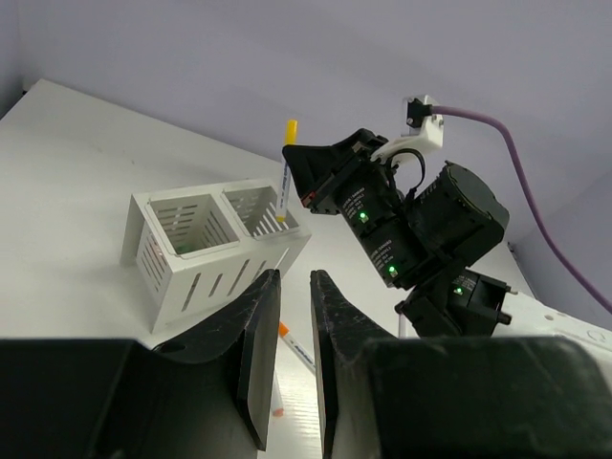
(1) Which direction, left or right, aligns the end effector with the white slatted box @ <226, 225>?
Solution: For the white slatted box @ <226, 225>, it's left.
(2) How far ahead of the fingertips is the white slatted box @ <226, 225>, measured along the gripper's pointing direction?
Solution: About 8.0 inches.
